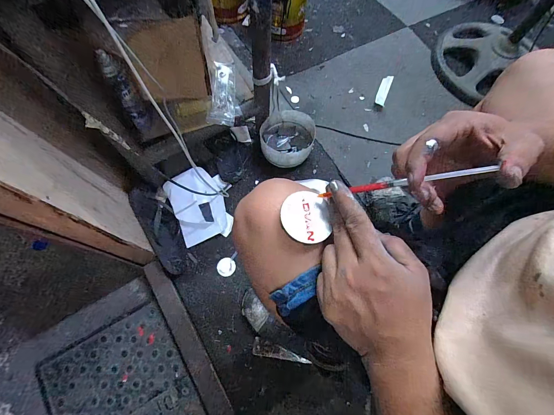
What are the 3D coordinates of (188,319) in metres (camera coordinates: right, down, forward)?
(-0.211, 0.269, 0.647)

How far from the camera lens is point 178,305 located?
2.140 ft

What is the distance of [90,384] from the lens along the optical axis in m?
0.60

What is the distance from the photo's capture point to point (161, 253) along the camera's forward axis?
0.66 metres

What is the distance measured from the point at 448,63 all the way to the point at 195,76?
0.91 meters

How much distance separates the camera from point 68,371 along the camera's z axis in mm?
610

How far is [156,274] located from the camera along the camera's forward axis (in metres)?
0.65

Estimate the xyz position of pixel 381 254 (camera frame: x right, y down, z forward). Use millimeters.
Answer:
(90, 41, 234)

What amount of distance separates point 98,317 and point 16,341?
0.20m

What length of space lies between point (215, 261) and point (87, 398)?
15.60 inches

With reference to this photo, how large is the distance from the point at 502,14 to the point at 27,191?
1.70 meters

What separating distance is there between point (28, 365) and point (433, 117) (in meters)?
1.31

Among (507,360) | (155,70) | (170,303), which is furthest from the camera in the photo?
(170,303)

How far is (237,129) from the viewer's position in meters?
0.83

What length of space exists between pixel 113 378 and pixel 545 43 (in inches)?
79.28

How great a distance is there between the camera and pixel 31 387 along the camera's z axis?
0.61 metres

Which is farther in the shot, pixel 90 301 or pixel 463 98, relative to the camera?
pixel 463 98

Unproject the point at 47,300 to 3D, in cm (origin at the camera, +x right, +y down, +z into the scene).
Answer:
(-57.3, 23.4, 67.6)

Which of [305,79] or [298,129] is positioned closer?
[298,129]

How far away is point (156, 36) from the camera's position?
0.51 m

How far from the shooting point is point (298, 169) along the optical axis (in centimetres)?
81.0

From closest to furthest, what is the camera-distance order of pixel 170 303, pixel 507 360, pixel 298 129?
pixel 507 360 → pixel 170 303 → pixel 298 129

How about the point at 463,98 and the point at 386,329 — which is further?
the point at 463,98
